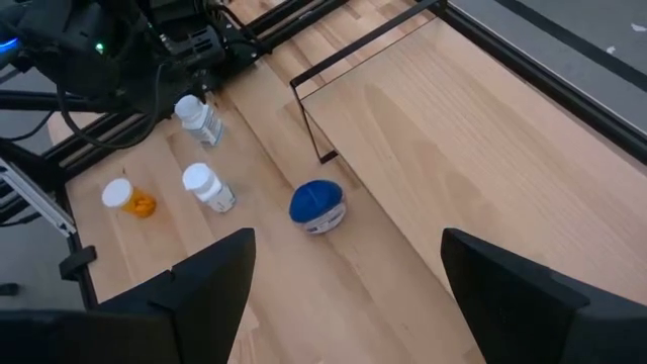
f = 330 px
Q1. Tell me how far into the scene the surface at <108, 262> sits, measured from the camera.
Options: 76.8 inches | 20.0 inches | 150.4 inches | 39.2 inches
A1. 20.0 inches

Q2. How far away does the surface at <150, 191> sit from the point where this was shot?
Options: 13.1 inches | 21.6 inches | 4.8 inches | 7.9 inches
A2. 21.6 inches

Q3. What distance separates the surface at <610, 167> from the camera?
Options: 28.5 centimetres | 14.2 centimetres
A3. 28.5 centimetres

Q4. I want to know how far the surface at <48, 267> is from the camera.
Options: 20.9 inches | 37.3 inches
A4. 20.9 inches

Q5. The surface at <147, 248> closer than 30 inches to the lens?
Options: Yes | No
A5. Yes

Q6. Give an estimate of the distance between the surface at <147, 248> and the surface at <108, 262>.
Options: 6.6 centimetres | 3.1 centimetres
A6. 6.6 centimetres

